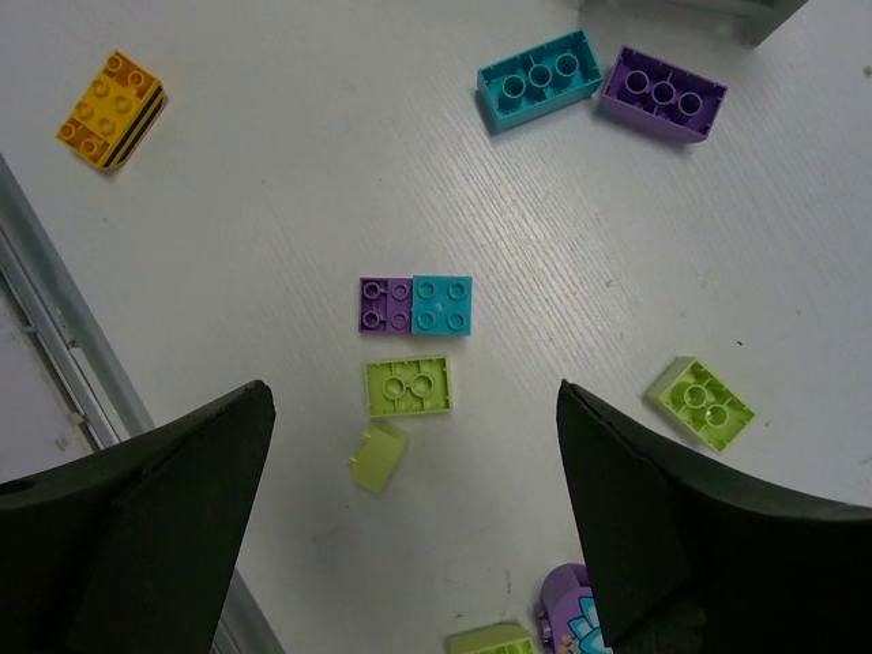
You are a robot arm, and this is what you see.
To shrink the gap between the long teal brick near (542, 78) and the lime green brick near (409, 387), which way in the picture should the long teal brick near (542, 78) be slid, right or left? Left.
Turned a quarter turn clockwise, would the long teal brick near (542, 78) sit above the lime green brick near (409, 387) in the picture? No.
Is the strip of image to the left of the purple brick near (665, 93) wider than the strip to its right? Yes.
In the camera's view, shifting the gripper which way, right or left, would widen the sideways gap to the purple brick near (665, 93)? Left.
